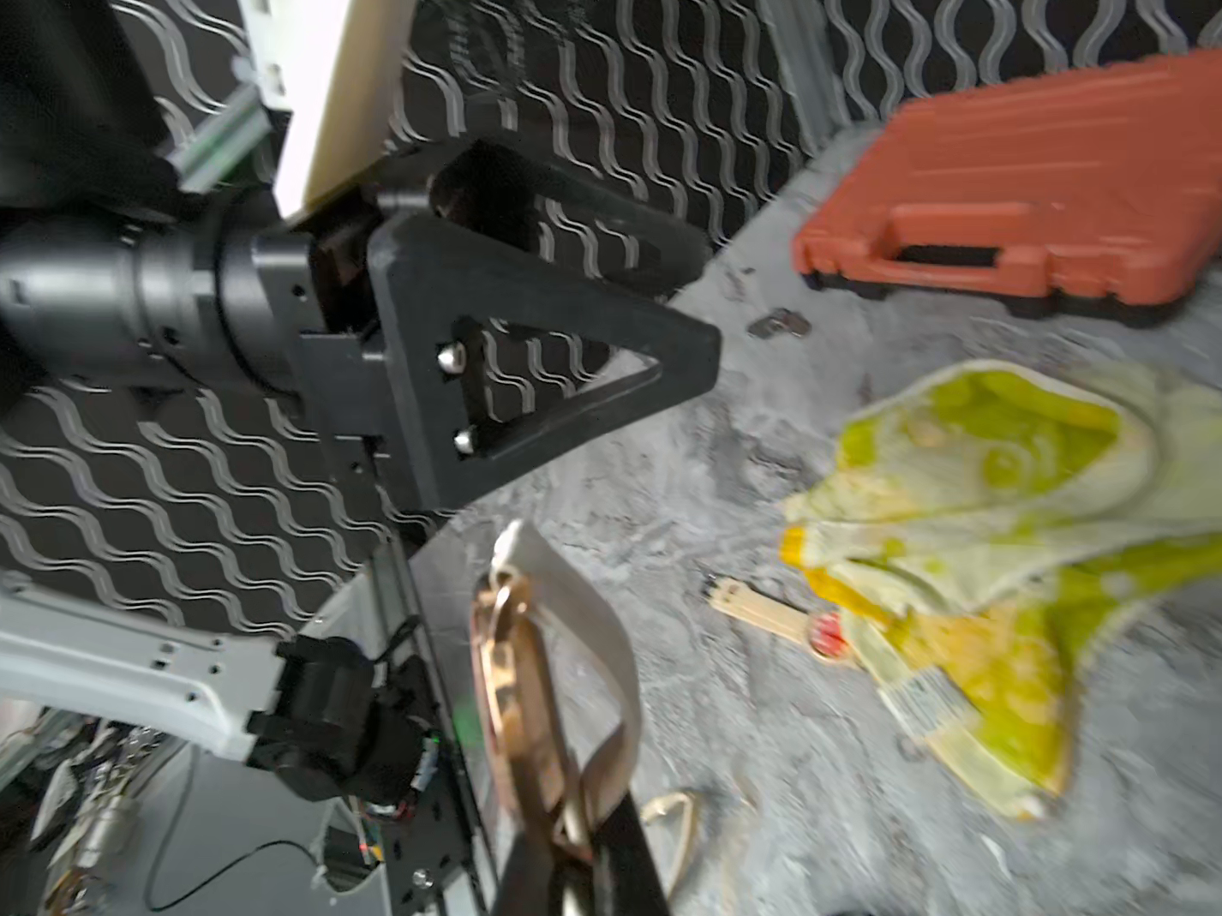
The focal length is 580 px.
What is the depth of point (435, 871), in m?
0.407
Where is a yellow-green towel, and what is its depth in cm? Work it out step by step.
Location: (1020, 505)
Opposite edges: (875, 676), (1217, 391)
Span in pixels = √((1217 − 875)² + (676 − 391)²) = 445 px
Real span ≈ 22.6 cm
Depth = focal length × real span ÷ span in pixels = 580 × 22.6 ÷ 445 = 29.5 cm
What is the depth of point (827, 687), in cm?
34.1
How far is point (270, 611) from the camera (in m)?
0.707
